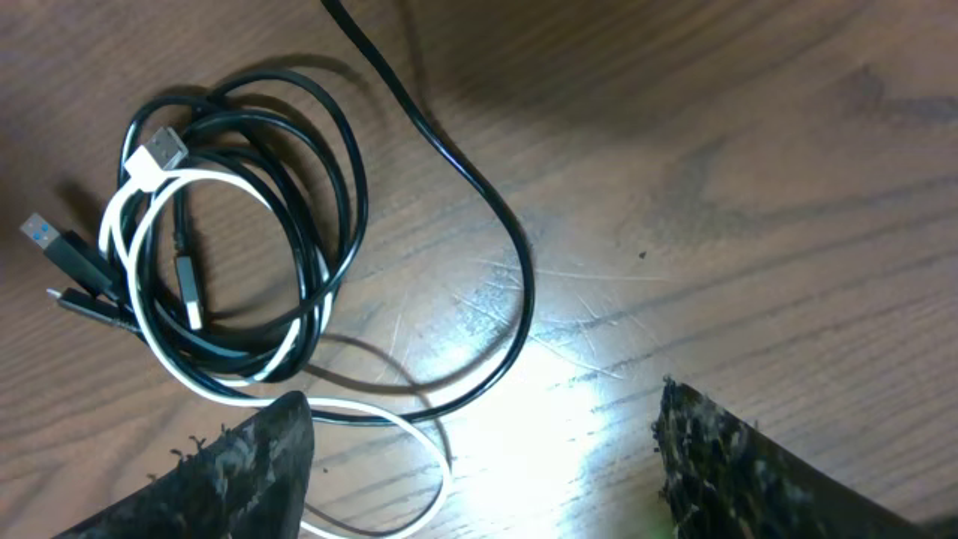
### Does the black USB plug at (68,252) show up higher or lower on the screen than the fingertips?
higher

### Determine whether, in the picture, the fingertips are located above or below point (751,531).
above

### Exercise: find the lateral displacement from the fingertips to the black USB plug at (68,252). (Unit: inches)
6.7 in left

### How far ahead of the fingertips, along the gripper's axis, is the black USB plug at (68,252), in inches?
about 4.4 in

